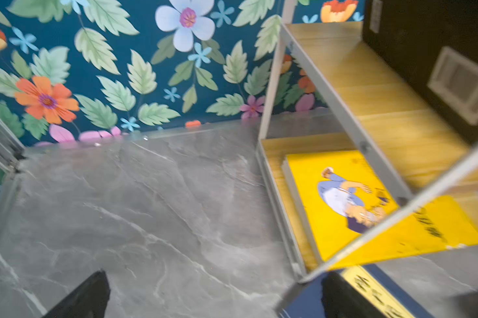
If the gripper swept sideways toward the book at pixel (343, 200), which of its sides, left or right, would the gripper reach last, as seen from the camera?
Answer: right
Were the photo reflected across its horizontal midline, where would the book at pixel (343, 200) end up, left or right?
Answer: right
